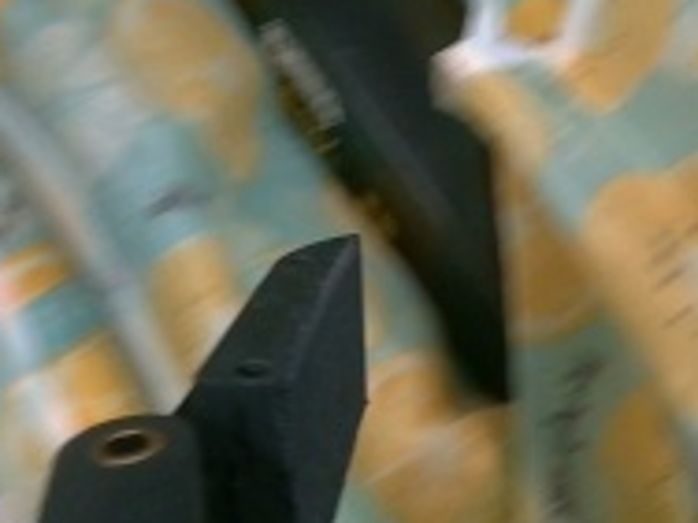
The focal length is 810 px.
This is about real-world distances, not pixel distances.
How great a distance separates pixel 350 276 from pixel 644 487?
0.084 metres

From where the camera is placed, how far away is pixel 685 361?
0.132 m

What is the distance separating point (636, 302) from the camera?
5.59 inches

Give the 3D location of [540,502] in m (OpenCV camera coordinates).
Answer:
(0.039, 0.049, 0.161)

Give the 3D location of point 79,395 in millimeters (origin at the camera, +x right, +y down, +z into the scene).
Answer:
(-62, 31, 203)

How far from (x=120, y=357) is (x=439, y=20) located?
0.381 feet

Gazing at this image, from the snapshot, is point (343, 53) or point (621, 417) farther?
point (343, 53)

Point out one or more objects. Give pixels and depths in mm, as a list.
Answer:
- box [358,61]: 202 mm
- bag [636,261]: 144 mm

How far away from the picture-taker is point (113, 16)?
0.219m

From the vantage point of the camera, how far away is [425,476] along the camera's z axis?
6.70 inches

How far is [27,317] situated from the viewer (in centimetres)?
21.6

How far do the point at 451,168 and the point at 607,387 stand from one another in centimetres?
6.3

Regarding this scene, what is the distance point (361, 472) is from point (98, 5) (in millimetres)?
139

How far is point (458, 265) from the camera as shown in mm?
177

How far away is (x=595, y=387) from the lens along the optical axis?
15.3 centimetres

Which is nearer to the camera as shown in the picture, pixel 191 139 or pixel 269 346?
pixel 269 346

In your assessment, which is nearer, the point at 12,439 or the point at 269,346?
the point at 269,346

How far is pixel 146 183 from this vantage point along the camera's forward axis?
0.576ft
